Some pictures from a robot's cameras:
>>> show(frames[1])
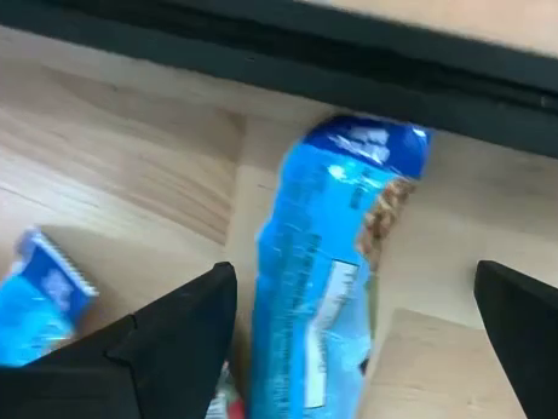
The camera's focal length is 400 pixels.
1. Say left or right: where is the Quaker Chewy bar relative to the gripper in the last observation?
left
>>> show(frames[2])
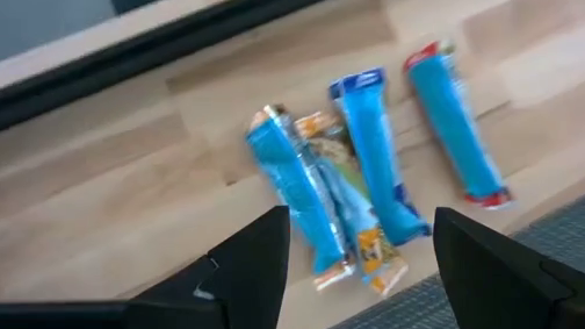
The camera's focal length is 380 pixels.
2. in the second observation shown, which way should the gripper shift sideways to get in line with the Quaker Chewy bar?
right
